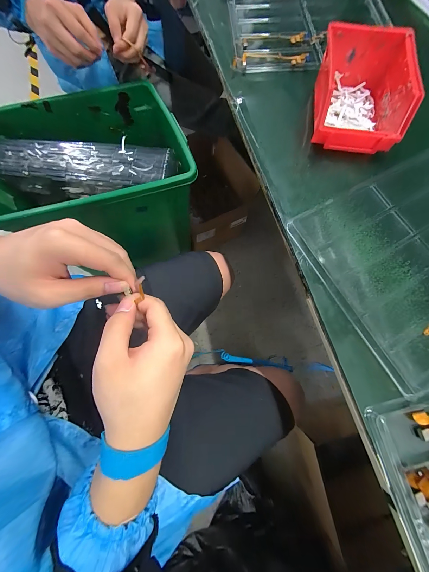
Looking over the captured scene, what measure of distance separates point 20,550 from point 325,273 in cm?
33.6

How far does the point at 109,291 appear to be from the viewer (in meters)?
0.21

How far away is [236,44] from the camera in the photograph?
1.187 feet

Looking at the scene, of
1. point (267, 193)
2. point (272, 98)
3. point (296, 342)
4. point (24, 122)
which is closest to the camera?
point (267, 193)

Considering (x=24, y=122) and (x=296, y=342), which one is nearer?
(x=24, y=122)

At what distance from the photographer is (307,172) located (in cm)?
30.2

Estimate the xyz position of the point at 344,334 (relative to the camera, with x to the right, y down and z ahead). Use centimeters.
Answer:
(14.0, 5.0, 24.8)

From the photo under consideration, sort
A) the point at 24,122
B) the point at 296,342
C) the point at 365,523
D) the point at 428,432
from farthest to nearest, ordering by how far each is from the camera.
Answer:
the point at 296,342 → the point at 365,523 → the point at 24,122 → the point at 428,432

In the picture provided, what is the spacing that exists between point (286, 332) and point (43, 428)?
86.3cm

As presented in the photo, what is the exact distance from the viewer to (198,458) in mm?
367

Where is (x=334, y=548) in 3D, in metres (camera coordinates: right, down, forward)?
(0.312, 0.672, 0.640)

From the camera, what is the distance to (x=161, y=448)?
0.20m

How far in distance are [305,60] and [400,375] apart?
477mm

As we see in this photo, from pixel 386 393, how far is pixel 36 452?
34.3 cm

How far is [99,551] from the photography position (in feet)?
0.62

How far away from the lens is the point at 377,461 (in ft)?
0.74

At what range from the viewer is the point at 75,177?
0.52 m

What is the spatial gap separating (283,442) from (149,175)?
968 mm

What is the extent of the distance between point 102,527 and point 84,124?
759 mm

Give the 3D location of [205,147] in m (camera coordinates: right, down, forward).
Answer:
(-0.034, -0.559, 0.885)

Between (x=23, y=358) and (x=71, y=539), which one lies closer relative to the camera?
(x=71, y=539)

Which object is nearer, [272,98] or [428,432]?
[428,432]

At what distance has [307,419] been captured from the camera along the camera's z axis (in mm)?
772
